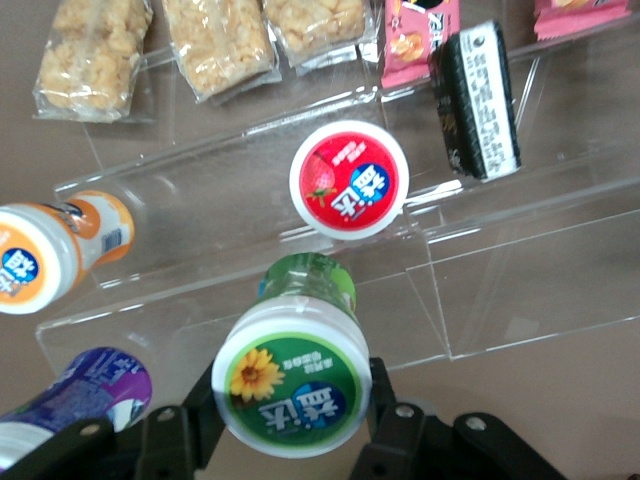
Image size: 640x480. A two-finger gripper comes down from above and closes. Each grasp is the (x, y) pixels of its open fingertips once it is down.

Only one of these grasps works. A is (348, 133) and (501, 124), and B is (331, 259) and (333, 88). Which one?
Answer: B

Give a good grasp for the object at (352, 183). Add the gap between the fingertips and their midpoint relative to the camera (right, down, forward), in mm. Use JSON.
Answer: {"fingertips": [[278, 193], [420, 162]], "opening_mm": 77, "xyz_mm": [12, -33, 204]}

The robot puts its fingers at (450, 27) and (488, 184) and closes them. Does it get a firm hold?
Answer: Yes

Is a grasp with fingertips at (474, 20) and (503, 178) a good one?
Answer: Yes

